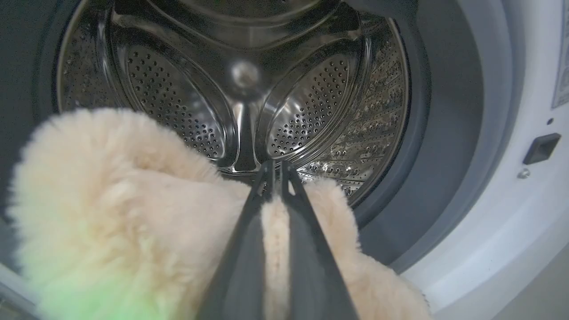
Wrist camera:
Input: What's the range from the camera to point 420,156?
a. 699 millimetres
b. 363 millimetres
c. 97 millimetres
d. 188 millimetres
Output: d. 188 millimetres
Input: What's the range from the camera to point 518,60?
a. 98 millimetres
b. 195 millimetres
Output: a. 98 millimetres
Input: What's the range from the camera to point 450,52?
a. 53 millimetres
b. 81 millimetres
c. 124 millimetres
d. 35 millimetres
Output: c. 124 millimetres
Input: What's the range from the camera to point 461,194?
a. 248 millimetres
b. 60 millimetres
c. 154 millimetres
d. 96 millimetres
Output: c. 154 millimetres
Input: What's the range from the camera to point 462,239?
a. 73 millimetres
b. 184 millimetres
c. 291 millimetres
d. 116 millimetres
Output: b. 184 millimetres
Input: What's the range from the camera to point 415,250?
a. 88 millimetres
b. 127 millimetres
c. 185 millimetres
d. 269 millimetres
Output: c. 185 millimetres
